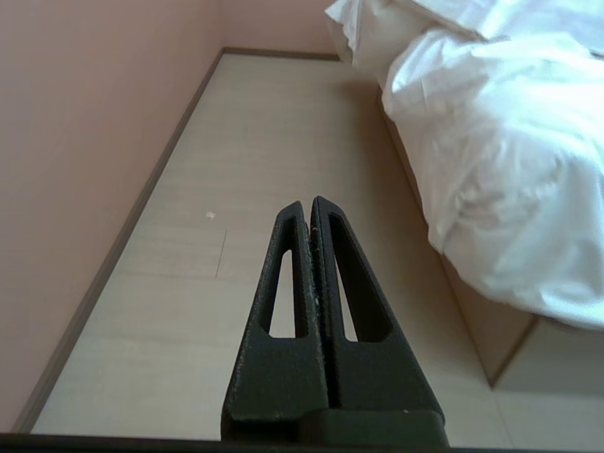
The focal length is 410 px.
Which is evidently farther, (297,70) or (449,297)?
(297,70)

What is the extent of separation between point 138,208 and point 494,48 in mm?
939

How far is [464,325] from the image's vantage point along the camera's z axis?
3.207ft

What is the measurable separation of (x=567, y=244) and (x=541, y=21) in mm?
382

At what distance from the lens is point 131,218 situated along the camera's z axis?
109.7cm

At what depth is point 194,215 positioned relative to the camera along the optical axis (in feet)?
3.956

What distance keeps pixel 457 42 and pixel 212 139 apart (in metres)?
1.021

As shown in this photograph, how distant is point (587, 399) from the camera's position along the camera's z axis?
86.6cm

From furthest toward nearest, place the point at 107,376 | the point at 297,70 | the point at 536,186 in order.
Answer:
1. the point at 297,70
2. the point at 107,376
3. the point at 536,186

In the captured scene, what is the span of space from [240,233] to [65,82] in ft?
1.908

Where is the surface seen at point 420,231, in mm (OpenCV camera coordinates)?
(348, 14, 1244)

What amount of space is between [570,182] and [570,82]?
0.187 metres

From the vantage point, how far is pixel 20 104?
1.987ft

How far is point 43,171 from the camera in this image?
0.680m

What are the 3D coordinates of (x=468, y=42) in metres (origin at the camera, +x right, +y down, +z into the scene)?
(0.305, -0.340, 0.780)

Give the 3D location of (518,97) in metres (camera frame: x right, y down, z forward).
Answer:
(0.298, -0.179, 0.590)

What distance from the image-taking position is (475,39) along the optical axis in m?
0.772

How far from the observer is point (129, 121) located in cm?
105.5

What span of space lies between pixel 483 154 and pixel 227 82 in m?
1.742

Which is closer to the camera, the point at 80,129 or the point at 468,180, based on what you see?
the point at 468,180

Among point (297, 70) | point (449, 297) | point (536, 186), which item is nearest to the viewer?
point (536, 186)

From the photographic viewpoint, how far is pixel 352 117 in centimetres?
186.2

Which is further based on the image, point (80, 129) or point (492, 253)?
point (80, 129)
